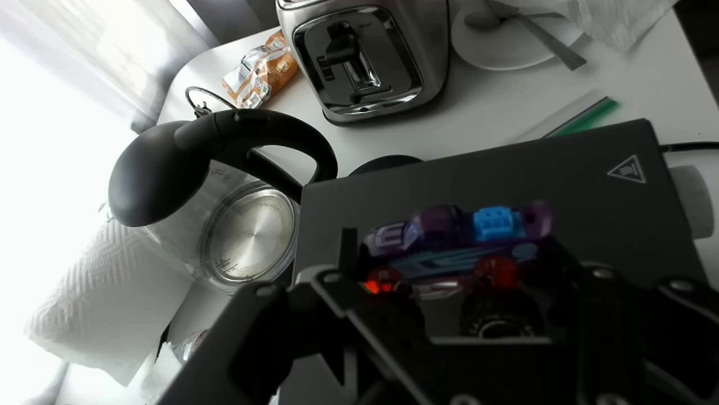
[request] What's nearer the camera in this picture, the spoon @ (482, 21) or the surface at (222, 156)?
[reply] Should be the surface at (222, 156).
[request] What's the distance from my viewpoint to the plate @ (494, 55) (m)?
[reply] It's roughly 0.515 m from the lens.
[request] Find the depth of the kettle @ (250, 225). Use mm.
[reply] 510 mm.
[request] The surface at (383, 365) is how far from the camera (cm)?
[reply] It's 8.4 cm away.
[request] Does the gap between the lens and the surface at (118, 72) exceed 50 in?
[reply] No.
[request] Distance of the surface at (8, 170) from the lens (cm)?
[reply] Looks like 57.4 cm.
